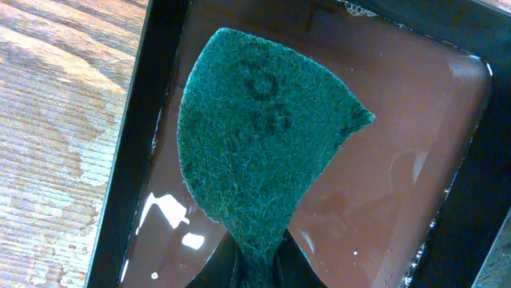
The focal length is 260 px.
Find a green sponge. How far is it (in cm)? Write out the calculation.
Location: (272, 113)
Endpoints: (209, 216), (304, 57)
Apparent size = sqrt((304 - 209)^2 + (216 - 57)^2) = 185 px
Actual size: about 5.4 cm
Distance = focal length * actual size / apparent size = 260 * 5.4 / 185 = 7.6 cm
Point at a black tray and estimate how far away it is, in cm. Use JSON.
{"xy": [464, 22], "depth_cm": 12.1}
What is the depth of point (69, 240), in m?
0.151
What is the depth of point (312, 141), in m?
0.075
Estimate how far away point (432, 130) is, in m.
0.150
